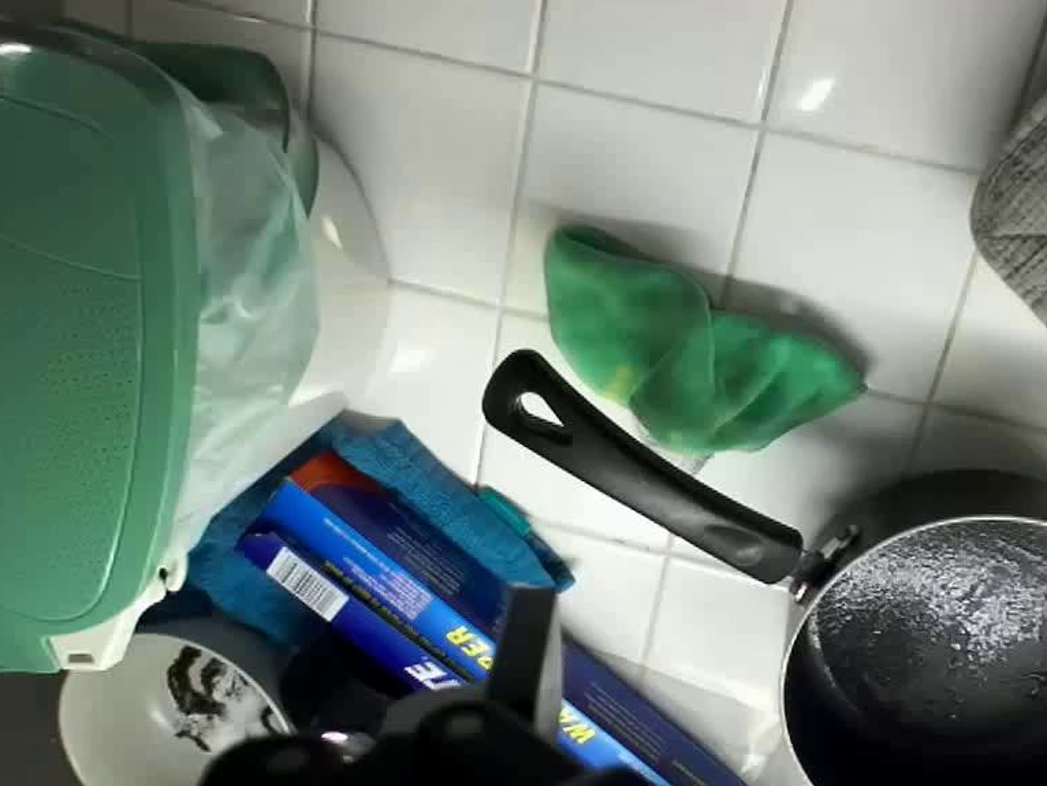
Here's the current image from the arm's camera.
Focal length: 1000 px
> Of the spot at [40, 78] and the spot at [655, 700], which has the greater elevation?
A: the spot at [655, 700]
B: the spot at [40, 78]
B
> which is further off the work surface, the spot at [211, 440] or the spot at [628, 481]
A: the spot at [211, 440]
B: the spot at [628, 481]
A
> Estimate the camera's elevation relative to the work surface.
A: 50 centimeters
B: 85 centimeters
A
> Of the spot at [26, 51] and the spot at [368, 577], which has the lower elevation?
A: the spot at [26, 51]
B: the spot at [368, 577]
B
